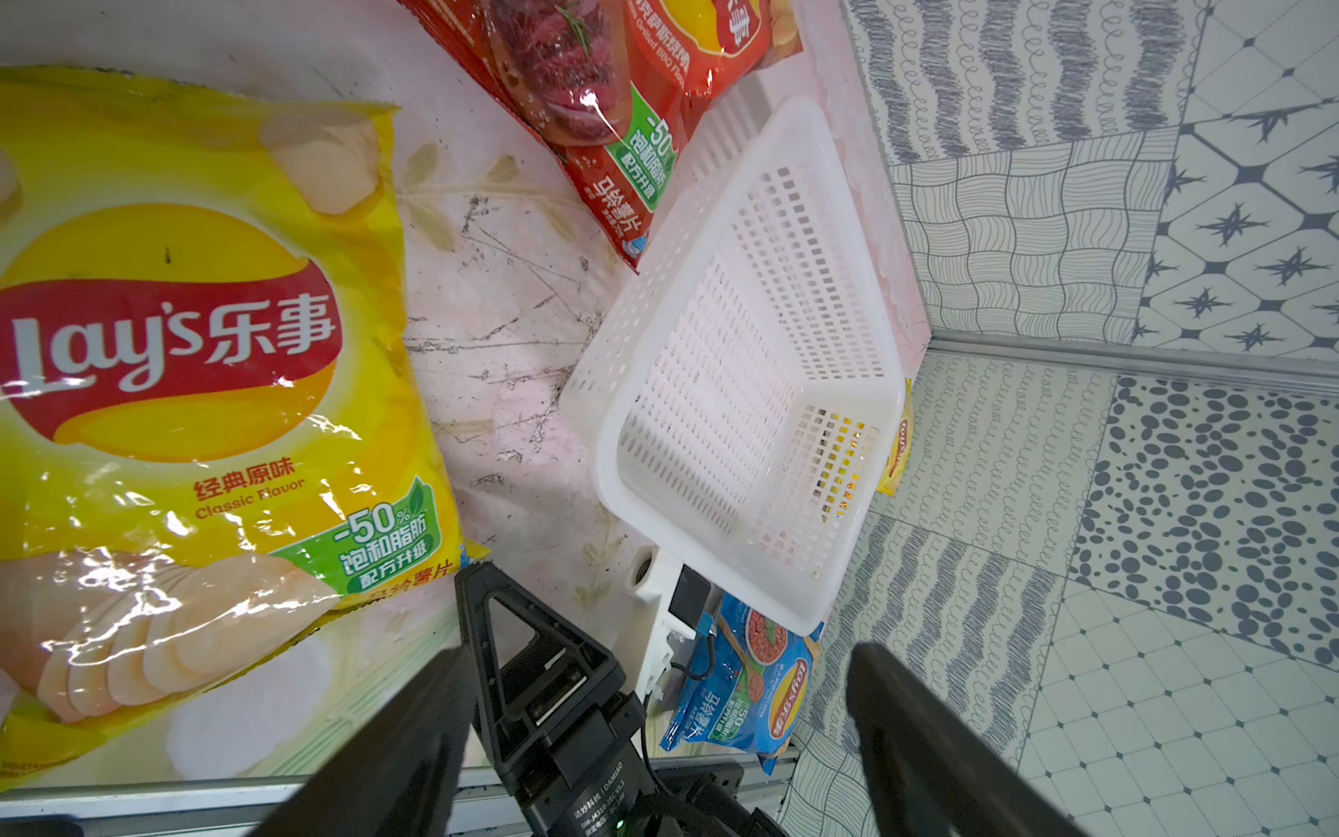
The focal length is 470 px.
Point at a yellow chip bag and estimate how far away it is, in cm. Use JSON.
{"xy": [225, 489], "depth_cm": 15.9}
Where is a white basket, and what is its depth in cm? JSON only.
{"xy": [736, 388], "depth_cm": 45.5}
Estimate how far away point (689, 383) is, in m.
0.407
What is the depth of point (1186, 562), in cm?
60.9
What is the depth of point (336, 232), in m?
0.174
